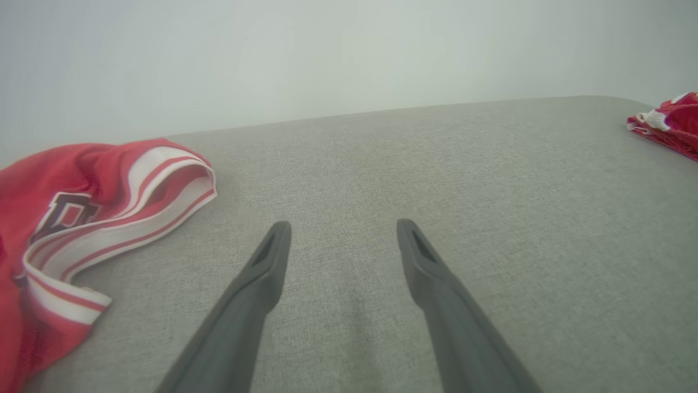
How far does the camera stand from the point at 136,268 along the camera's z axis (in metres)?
0.174

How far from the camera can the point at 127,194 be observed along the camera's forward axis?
0.167m

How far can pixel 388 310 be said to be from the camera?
157 millimetres

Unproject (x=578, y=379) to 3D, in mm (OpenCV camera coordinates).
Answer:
(121, 89, 136)

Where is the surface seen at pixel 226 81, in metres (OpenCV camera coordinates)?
(-0.221, -0.233, 0.470)

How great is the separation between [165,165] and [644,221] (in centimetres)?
37.3

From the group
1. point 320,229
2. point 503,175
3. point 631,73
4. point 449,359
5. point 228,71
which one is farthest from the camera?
point 631,73

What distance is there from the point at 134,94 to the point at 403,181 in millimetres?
501

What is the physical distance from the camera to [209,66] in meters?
0.450

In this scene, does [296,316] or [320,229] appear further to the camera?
[320,229]

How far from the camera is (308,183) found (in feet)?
0.798

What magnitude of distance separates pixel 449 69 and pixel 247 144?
0.459 m

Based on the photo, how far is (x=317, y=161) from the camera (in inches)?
10.76

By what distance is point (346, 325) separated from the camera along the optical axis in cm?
15.1

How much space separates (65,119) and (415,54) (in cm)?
65.1

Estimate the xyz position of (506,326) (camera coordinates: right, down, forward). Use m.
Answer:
(0.091, 0.066, 0.152)

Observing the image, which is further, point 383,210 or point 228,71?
point 228,71

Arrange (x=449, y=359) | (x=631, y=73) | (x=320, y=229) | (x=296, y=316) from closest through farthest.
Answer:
(x=449, y=359)
(x=296, y=316)
(x=320, y=229)
(x=631, y=73)

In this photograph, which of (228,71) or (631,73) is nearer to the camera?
(228,71)

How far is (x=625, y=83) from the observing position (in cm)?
62.7

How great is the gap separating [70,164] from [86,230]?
1.64 inches

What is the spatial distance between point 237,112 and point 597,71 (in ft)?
2.681

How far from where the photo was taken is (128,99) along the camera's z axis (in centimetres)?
45.1
